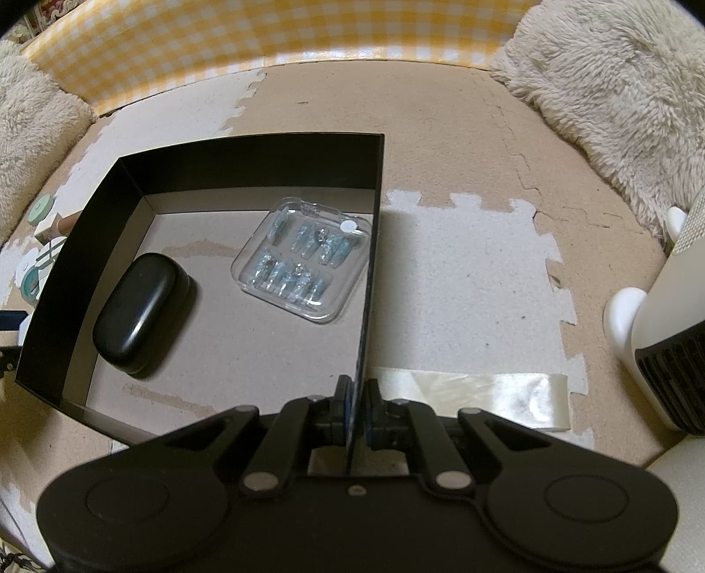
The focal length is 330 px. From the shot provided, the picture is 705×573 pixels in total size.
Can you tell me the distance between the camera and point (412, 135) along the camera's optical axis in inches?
10.48

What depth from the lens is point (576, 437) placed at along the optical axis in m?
0.15

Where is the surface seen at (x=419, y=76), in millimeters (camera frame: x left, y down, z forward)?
(-75, -284, 327)

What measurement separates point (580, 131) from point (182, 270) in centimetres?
36.5

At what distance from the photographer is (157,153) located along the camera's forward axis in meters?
0.18

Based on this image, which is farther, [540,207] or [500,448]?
[540,207]

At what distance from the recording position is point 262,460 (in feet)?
0.20

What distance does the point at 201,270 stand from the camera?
0.677ft

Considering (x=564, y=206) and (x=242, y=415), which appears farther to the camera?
(x=564, y=206)

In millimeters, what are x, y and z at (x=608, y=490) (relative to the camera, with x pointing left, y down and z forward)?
(-48, 36, 42)

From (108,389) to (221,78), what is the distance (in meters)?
0.44

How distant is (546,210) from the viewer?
222mm

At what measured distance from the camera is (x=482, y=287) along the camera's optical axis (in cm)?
19.5

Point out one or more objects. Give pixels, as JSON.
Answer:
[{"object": "box", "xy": [375, 220]}]

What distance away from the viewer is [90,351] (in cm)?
17.0

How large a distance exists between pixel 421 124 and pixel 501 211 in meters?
0.12

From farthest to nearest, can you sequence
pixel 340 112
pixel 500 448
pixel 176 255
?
pixel 340 112 → pixel 176 255 → pixel 500 448

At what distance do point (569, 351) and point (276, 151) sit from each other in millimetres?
219
